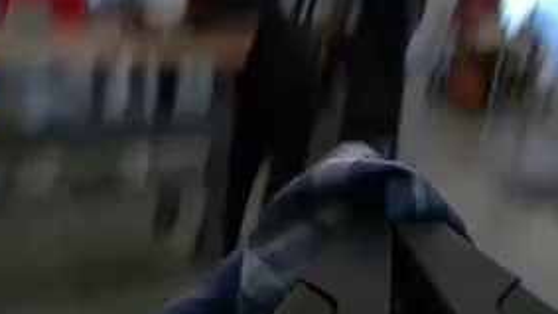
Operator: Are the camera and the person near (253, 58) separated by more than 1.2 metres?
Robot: yes
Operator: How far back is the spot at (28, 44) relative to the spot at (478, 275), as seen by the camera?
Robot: 2.08 metres
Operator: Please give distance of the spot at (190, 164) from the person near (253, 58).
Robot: 0.53 metres
